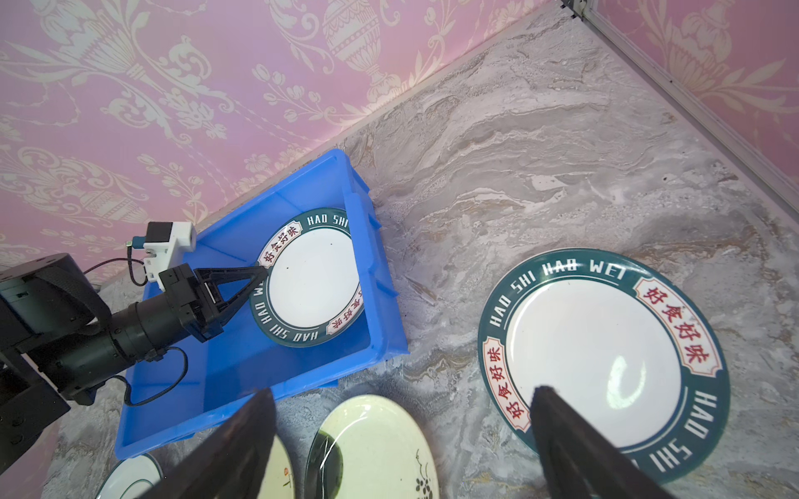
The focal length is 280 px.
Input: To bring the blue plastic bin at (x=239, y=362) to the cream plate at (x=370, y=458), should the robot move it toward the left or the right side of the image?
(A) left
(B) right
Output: (B)
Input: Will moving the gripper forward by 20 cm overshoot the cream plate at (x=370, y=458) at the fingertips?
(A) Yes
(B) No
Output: (A)
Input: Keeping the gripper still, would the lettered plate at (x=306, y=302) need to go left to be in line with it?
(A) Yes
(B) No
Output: (B)
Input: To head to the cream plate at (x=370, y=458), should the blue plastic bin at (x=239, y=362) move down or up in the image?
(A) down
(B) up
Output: (A)
